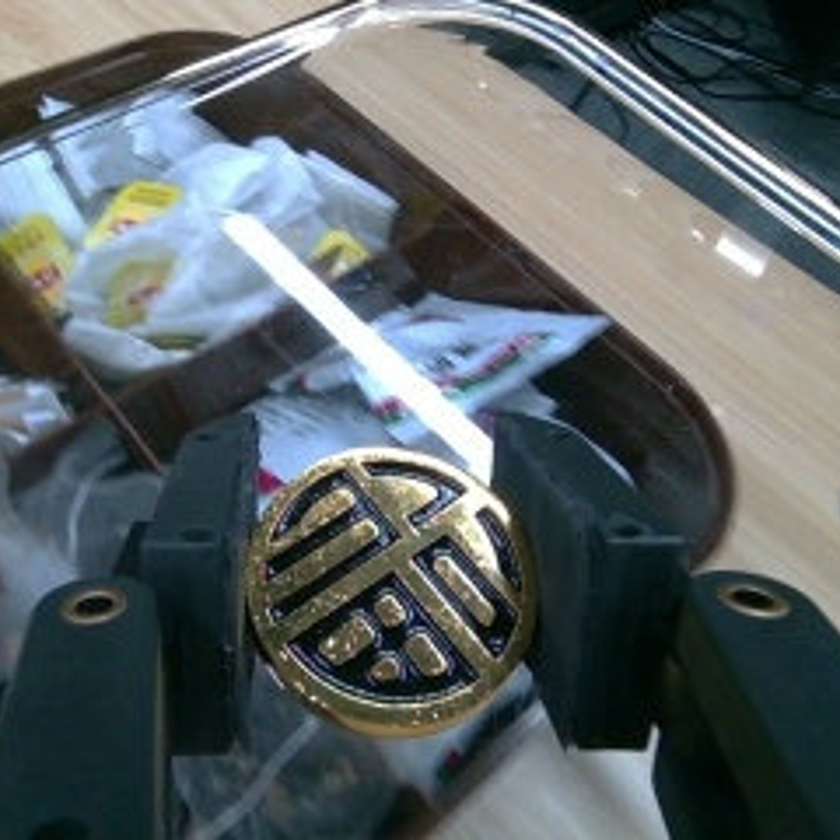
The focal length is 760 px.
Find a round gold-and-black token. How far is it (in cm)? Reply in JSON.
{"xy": [390, 582], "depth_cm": 8.5}
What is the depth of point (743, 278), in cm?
32.5
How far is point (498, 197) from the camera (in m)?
0.340
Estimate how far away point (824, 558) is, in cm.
25.4
